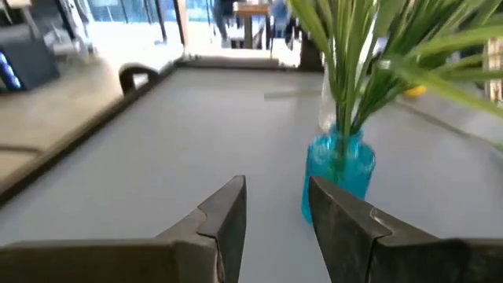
**Question:** camera frame (x right, y down, z forward): where is the green leaf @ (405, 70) relative to the fingertip point, in meters?
**Answer:** (0.066, -0.056, 0.016)

**Question:** Using camera axes x right, y down, z forward, what displacement in meters would take the gripper's fingertips to the blue vase?
**Answer:** (0.073, 0.001, 0.123)

